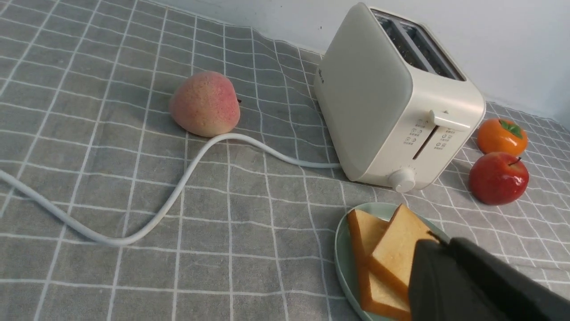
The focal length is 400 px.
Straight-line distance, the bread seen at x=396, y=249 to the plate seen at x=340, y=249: 5.5 cm.
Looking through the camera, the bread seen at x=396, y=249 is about 39.7 cm away.
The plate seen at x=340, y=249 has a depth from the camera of 41.2 cm.
